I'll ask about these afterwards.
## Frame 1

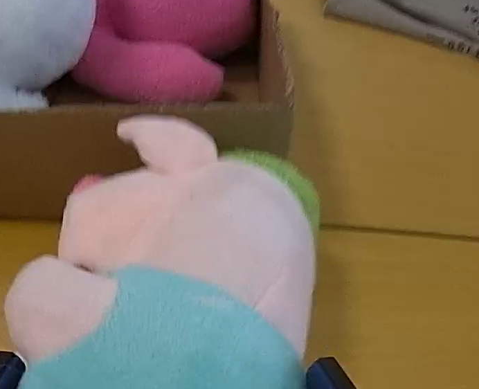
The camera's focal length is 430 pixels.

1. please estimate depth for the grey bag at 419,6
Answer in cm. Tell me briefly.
Looks like 54.3 centimeters.
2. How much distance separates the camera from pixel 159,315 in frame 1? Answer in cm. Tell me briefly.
Estimated at 10.1 centimeters.
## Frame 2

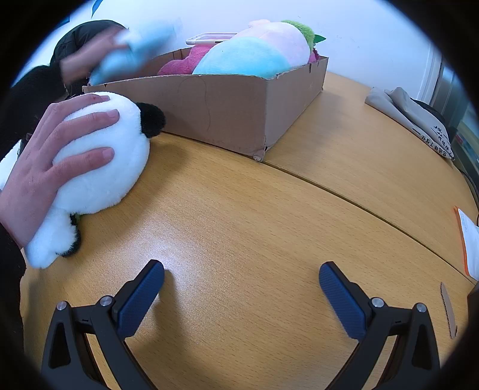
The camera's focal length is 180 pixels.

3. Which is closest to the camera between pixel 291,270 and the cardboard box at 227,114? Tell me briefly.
Pixel 291,270, by the look of it.
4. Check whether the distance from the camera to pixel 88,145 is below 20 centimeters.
yes
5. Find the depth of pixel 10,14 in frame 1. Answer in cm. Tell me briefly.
That's 21.1 centimeters.
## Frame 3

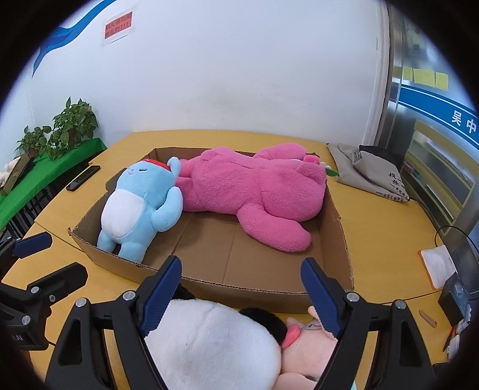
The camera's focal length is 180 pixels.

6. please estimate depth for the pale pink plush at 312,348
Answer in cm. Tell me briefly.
Estimated at 12.7 centimeters.
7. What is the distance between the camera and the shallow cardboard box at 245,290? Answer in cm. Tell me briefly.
The depth is 18.4 centimeters.
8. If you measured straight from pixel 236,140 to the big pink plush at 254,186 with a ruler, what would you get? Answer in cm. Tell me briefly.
Somewhere around 48.6 centimeters.
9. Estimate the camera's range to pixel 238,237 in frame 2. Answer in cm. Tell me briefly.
About 12.9 centimeters.
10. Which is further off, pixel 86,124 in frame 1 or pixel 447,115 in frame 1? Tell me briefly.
Farther: pixel 447,115 in frame 1
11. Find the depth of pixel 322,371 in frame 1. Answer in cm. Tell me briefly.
10.4 centimeters from the camera.
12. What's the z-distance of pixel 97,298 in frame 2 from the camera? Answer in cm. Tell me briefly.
Approximately 9.5 centimeters.
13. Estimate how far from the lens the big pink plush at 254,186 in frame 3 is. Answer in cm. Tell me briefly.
It's about 33.4 centimeters away.
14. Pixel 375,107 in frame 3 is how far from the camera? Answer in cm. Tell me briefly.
The camera is 64.2 centimeters from pixel 375,107 in frame 3.
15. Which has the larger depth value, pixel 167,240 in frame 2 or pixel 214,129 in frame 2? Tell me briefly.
Pixel 214,129 in frame 2 is deeper.
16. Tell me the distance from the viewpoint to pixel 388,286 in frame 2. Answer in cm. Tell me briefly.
Somewhere near 10.0 centimeters.
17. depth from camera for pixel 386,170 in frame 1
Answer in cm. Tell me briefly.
It's roughly 30.5 centimeters from the lens.
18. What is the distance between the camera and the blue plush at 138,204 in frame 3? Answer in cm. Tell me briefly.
About 26.7 centimeters from the camera.
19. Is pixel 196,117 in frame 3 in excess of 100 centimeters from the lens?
no
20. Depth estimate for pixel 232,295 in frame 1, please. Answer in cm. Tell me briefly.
11.1 centimeters from the camera.
